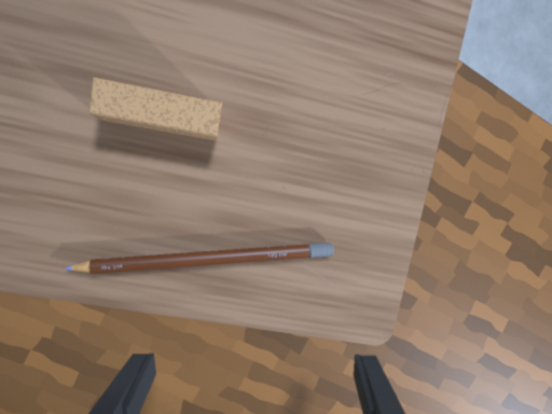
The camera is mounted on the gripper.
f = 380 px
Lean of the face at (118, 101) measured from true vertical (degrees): 90 degrees
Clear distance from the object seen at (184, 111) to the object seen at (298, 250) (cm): 5.8 cm
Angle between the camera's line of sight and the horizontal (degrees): 79 degrees
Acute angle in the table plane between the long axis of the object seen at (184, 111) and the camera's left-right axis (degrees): 10 degrees
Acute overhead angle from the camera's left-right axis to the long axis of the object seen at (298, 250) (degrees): 2 degrees
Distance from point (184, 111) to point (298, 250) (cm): 9.2 cm
